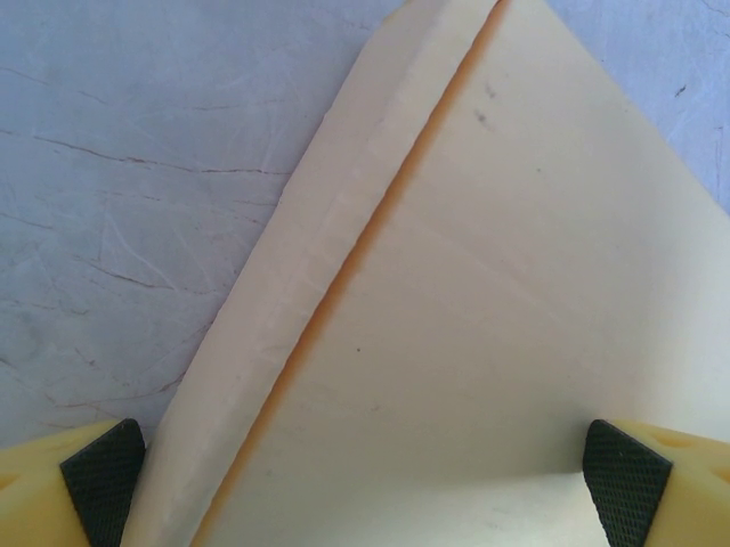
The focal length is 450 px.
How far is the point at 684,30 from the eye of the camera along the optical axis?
0.124 m

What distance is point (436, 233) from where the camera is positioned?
76 mm

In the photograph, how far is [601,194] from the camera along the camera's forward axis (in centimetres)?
9.5

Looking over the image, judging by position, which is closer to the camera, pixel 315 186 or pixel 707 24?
pixel 315 186

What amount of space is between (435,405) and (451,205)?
0.127 feet

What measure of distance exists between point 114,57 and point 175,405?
6.7 centimetres

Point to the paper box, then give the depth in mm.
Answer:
[491, 308], 87 mm

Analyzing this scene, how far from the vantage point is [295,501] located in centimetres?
7.8

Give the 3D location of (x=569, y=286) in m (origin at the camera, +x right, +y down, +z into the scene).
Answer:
(0.045, 0.002, 0.094)

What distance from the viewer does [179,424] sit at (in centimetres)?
8.2

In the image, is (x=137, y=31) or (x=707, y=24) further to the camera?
(x=707, y=24)

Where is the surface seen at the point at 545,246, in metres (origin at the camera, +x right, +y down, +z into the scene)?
(0.037, -0.006, 0.089)

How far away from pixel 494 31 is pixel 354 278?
0.150ft

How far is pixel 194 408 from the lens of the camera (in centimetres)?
7.9

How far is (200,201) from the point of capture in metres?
0.089

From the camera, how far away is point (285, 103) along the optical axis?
0.295 ft

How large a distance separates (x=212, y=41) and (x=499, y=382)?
0.285 ft
